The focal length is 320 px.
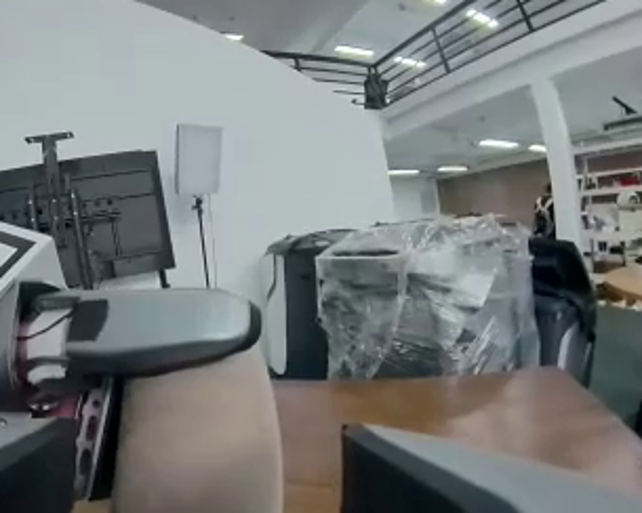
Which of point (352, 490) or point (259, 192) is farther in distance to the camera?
point (259, 192)

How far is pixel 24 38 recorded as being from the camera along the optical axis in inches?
43.77

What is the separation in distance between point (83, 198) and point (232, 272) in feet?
3.148

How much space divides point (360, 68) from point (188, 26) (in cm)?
377.9

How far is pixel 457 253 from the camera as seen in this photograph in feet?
2.838

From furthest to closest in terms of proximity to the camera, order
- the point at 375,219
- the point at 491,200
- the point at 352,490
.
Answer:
the point at 491,200, the point at 375,219, the point at 352,490

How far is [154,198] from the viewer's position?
1507 mm

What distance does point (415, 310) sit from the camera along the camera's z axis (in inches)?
34.05

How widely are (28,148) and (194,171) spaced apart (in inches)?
36.06

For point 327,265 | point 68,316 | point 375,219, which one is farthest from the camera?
point 375,219

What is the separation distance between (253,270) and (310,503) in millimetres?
1666

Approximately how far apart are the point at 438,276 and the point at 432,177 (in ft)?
21.134

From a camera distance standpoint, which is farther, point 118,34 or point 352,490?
point 118,34

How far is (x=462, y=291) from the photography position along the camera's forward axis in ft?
2.794

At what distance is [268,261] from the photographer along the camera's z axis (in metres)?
1.908

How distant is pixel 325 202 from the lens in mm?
2399

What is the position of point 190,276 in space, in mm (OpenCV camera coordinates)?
(-723, 113, 1686)

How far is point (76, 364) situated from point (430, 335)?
2.846 ft

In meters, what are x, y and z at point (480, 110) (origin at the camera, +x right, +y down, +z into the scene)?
(2.174, -1.857, 4.112)

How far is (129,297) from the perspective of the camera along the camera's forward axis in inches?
4.27

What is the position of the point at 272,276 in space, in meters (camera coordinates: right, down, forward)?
(-0.278, 0.118, 1.875)

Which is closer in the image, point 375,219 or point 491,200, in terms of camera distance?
point 375,219

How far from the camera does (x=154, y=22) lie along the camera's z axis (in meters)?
1.693
